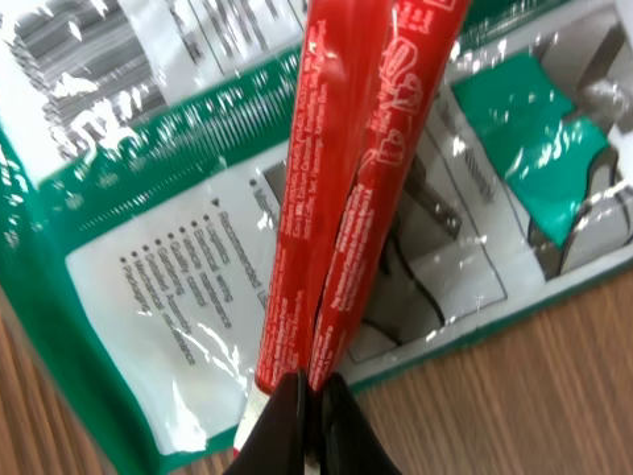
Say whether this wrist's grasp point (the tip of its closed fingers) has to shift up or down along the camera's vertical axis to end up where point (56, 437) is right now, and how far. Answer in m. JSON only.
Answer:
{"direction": "down", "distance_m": 0.024}

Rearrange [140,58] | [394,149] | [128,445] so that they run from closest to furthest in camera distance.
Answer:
[394,149]
[140,58]
[128,445]

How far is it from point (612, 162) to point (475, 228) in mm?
36

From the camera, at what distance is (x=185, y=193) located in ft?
0.355

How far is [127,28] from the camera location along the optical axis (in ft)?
0.332

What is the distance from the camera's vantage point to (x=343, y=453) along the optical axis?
61 millimetres

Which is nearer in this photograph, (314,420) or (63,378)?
(314,420)

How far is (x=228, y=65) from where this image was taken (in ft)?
0.323

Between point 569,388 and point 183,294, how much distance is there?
10.1 centimetres

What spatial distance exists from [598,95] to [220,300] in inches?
4.23

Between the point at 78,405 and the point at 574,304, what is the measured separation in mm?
138

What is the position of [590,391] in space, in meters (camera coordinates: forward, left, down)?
(0.106, -0.068, 0.038)

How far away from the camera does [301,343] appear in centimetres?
8.8

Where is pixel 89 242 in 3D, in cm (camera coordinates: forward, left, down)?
(11.5, 6.2, 0.1)

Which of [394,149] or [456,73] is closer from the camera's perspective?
[394,149]

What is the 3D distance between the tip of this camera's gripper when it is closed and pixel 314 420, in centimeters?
1.5

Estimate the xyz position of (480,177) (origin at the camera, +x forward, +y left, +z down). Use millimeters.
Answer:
(108, -41, -15)

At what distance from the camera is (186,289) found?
0.112 m

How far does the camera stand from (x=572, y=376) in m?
0.107

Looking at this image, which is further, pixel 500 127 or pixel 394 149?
pixel 500 127

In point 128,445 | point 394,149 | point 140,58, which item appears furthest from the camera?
point 128,445

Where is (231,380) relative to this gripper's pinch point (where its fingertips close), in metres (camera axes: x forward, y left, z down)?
(0.021, 0.022, 0.004)

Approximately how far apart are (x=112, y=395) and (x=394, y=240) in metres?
0.090

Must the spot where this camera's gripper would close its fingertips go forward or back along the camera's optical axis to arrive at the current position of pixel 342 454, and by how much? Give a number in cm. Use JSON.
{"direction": "back", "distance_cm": 3.5}

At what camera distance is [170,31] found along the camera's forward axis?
0.100 m

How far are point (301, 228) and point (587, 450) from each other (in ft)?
0.303

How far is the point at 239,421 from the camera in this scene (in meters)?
0.115
